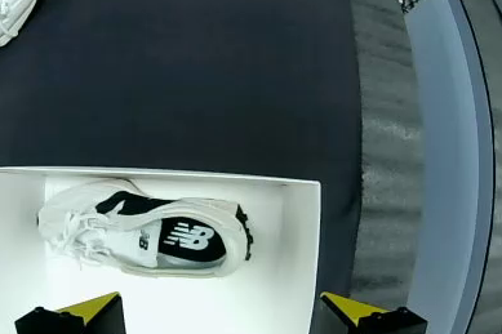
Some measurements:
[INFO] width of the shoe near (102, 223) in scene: 0.089m
